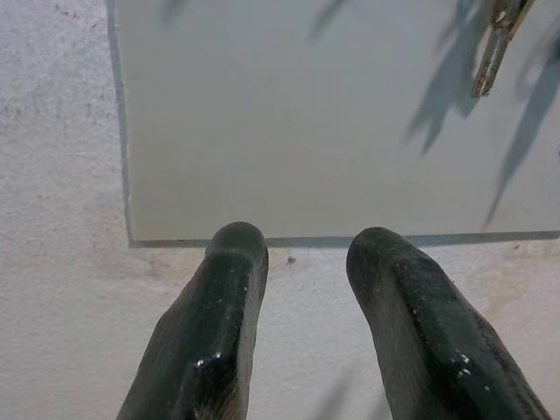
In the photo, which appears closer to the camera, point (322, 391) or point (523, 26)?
point (523, 26)

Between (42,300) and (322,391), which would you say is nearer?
(42,300)

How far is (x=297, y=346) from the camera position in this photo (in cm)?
25.3

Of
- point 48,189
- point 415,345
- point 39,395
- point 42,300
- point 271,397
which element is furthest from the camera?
point 271,397

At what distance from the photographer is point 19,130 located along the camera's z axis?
15.6 centimetres

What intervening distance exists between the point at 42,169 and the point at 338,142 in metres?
0.135

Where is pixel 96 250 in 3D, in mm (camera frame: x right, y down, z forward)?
(-91, 20, 188)

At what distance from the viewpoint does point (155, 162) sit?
174 millimetres

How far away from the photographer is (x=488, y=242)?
24.5cm

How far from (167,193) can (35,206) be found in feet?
0.190

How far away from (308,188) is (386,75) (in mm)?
66

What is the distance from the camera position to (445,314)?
65 mm

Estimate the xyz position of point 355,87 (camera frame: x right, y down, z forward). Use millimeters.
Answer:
(35, -57, 177)

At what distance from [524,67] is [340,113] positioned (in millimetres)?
100

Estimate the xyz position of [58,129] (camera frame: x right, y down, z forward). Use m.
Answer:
(-0.093, -0.034, 0.159)

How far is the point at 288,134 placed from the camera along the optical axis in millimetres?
180

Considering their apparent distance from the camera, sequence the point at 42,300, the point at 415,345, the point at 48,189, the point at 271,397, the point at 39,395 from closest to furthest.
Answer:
the point at 415,345
the point at 48,189
the point at 42,300
the point at 39,395
the point at 271,397

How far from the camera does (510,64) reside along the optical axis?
7.42 inches

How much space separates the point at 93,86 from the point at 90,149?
0.027m

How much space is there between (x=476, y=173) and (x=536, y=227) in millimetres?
73

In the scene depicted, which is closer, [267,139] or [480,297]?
[267,139]

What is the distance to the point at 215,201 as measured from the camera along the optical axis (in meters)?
0.188

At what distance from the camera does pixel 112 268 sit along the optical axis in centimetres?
19.5
